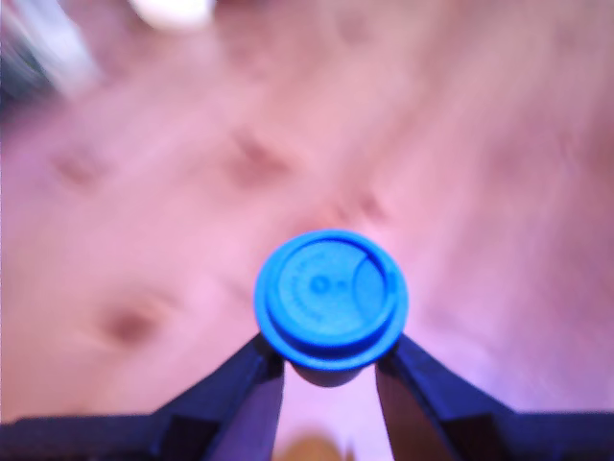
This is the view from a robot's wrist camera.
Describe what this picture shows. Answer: A gripper with dark jaws holds a small container with a round blue cap above a blurry, pinkish wooden surface with knots.
The blue capsule at (330,299) — how wide is it in reality? Answer: 35 millimeters.
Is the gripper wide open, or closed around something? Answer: Closed around something
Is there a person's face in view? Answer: No, there is no face in view.
